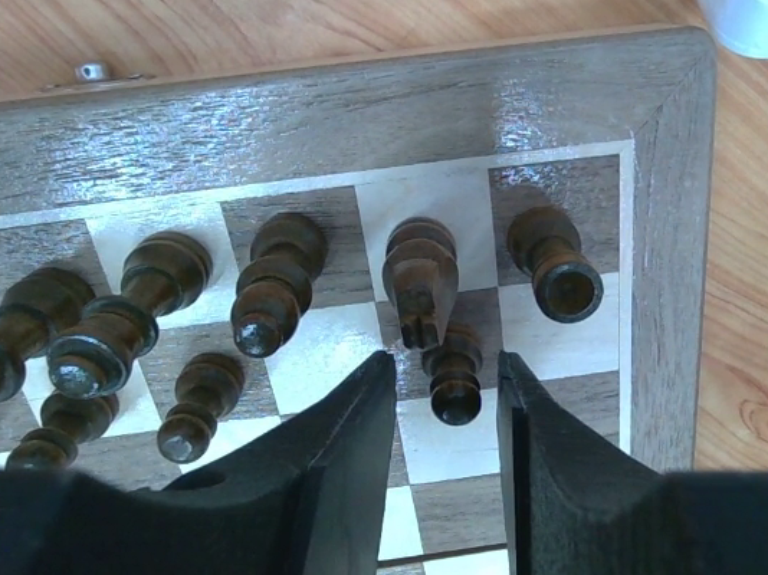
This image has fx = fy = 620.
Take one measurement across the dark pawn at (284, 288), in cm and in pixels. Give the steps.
Actual size ≈ 1.4 cm
Edges: (240, 273), (311, 298)
Apparent size = sqrt((311 - 240)^2 + (298 - 273)^2) = 75 px
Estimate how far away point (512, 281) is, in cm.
15.4
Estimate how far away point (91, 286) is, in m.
0.145
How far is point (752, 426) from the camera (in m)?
0.215
